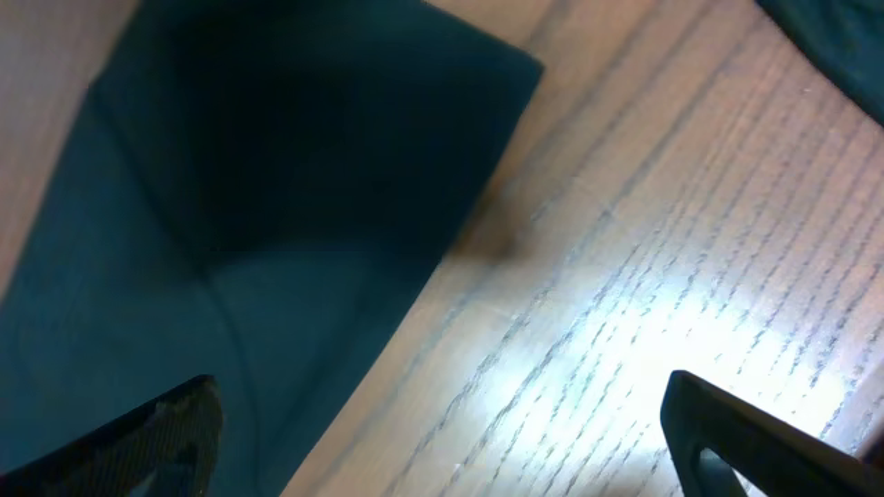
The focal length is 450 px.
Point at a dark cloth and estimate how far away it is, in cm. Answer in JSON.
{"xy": [293, 129], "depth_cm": 15.0}
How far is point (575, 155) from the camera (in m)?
0.142
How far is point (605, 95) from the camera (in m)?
0.138
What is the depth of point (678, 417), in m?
0.090
